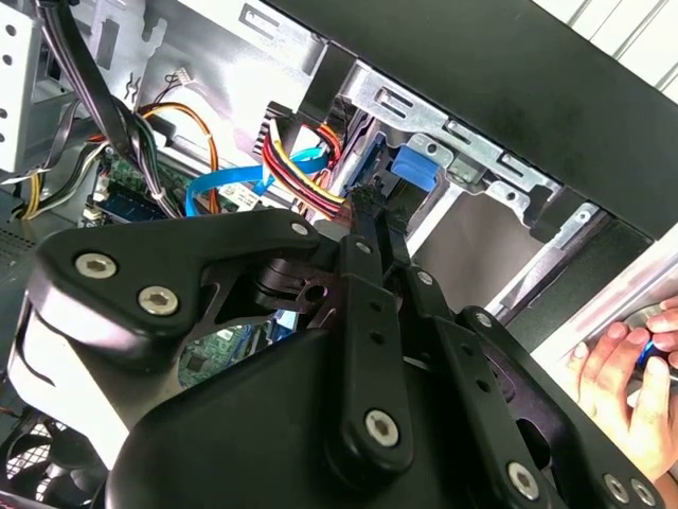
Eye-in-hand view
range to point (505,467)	0.07 meters
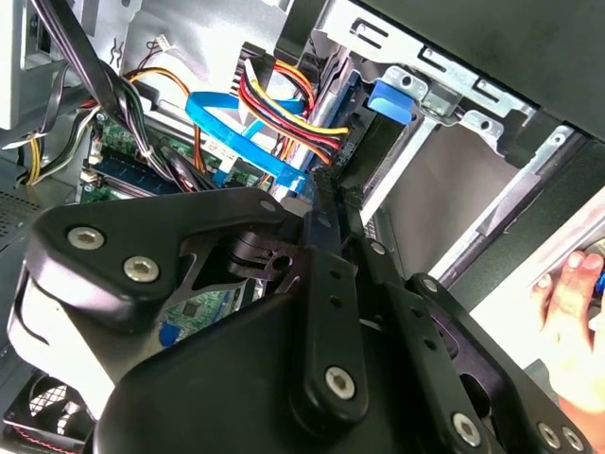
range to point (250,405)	0.06 meters
